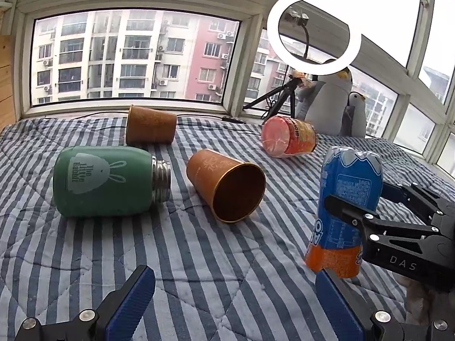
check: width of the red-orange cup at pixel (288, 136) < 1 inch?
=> no
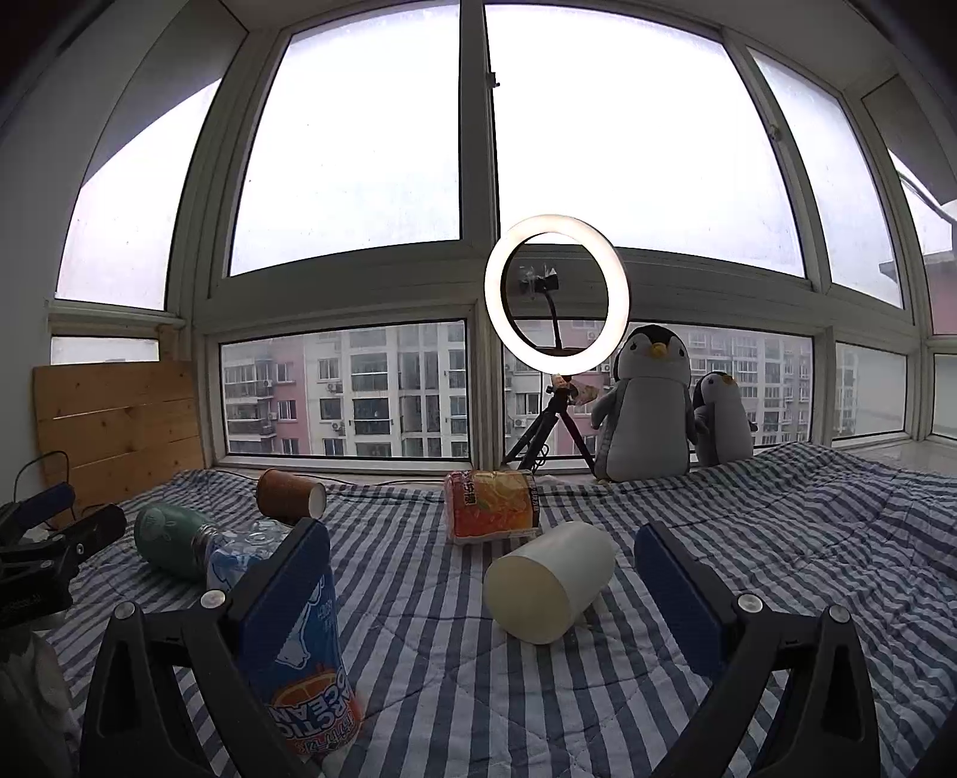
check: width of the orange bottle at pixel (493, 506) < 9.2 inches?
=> yes
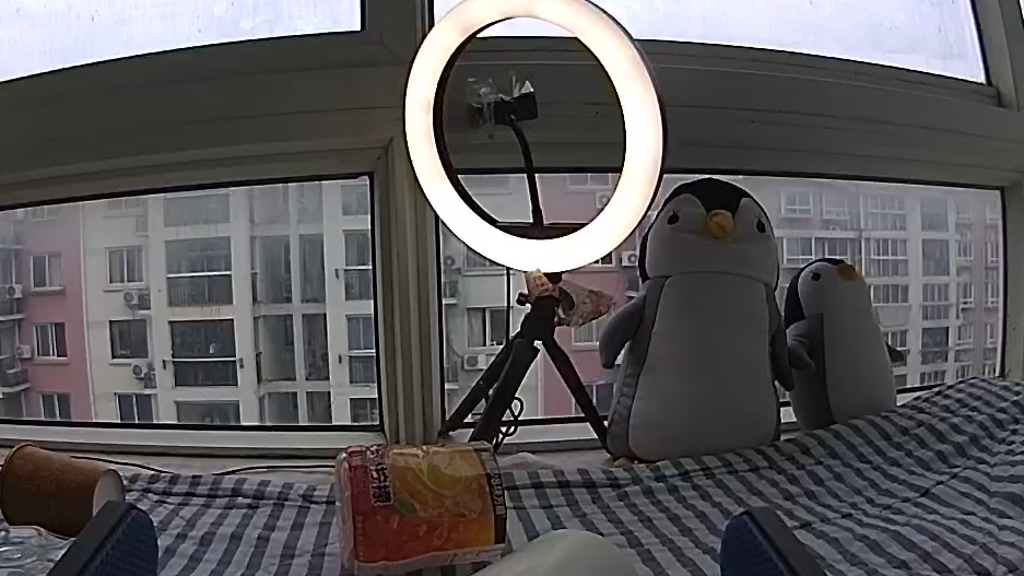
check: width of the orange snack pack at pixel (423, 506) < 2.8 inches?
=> no
